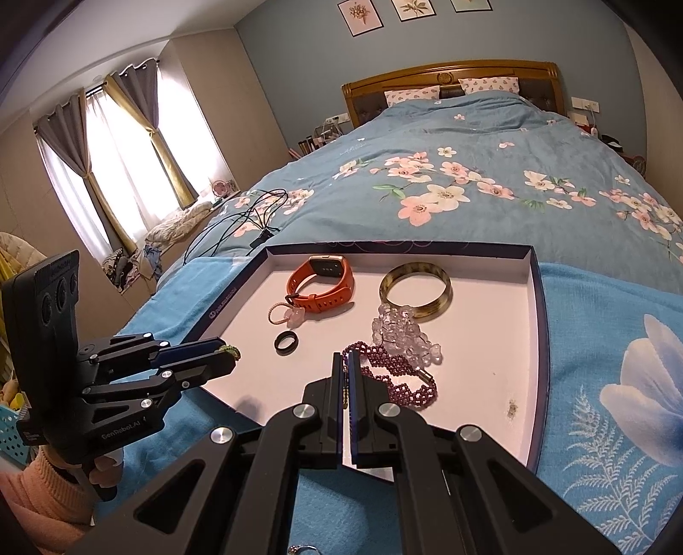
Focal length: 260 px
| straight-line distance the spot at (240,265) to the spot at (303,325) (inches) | 7.1 |
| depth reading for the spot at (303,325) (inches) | 9.3 |
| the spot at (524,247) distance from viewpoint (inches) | 6.9 |
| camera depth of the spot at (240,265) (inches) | 14.1 |
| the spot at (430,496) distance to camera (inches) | 1.7 |
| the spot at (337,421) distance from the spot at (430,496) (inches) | 1.6 |
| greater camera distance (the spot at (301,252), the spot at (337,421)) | spot at (301,252) |
